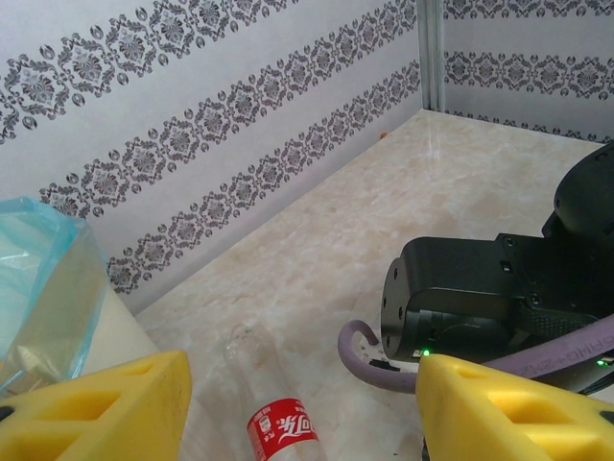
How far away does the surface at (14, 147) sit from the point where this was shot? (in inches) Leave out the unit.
17.0
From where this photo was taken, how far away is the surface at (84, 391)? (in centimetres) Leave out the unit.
7.1
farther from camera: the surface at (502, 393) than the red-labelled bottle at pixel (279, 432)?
no
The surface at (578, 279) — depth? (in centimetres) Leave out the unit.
17.9
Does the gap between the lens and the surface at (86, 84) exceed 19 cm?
yes
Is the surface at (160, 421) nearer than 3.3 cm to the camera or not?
no
